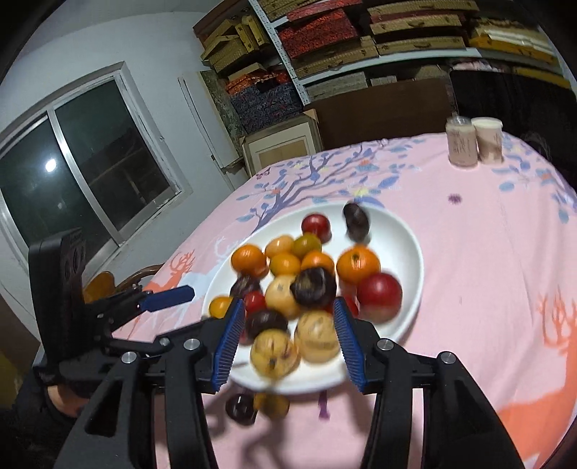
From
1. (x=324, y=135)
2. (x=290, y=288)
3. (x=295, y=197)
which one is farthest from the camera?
(x=324, y=135)

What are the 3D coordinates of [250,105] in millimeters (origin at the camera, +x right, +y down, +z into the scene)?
(-310, -1088, 1460)

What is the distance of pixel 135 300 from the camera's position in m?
0.175

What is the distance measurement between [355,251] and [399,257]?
0.054 meters

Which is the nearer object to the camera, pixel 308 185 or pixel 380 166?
pixel 380 166

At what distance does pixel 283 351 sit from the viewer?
0.168 metres

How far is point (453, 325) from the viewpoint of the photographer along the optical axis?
5.81 inches

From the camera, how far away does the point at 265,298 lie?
0.749 ft

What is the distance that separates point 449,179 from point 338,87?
45.62 inches

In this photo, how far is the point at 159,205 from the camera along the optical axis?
4.191 ft

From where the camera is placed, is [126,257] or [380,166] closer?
[380,166]

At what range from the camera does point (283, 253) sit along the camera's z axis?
264 millimetres

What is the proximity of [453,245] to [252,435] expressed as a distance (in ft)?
0.951

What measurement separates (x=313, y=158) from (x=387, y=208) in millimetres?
388

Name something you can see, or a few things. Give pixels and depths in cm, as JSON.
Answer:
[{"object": "plate", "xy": [404, 231], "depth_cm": 21.8}]

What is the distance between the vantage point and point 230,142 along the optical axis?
1.576m

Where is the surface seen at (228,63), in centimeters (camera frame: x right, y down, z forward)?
(-46.3, -138.1, 121.2)

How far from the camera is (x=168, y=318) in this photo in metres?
0.313
